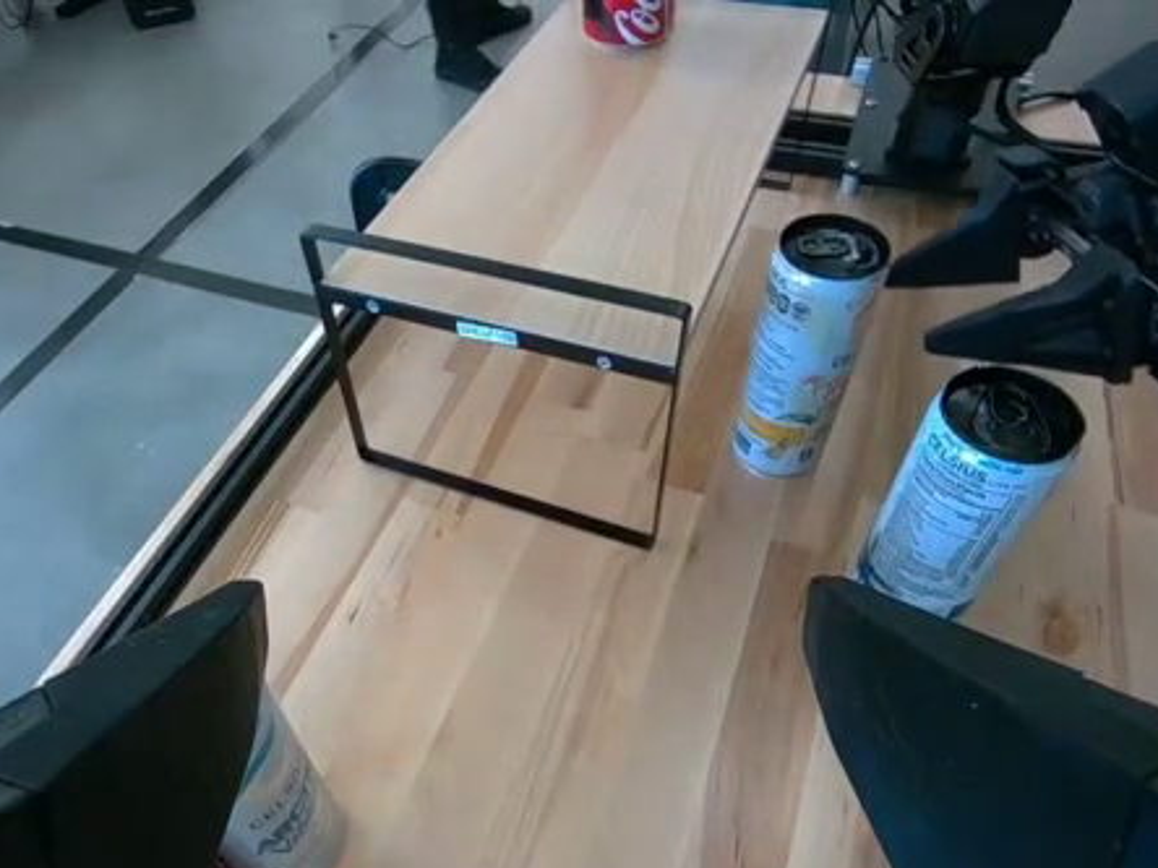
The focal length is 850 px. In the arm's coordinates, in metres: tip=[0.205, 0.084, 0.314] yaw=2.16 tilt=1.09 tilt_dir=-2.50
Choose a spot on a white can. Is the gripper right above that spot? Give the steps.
White can: at (285, 832)
Going straight down, the gripper lands: below the picture
Offset right in the picture ≈ -0.113 m
Offset up in the picture ≈ 0.066 m
Picture right, in the arm's axes = (cos(yaw), sin(yaw)) = (cos(2.16), sin(2.16)) = (-0.556, 0.831)
Picture up, in the arm's axes = (-sin(yaw), cos(yaw)) = (-0.831, -0.556)
Move = offset right × picture right + offset up × picture up = -0.113 × (-0.556, 0.831) + 0.066 × (-0.831, -0.556) = (0.008, -0.131) m
New position = tip + move = (0.205, 0.084) + (0.008, -0.131) = (0.213, -0.047) m
Length of the move = √(0.008² + (-0.131)²) = 0.131 m
Lined up (within 0.02 m)? 0.131 ≥ 0.02, so no
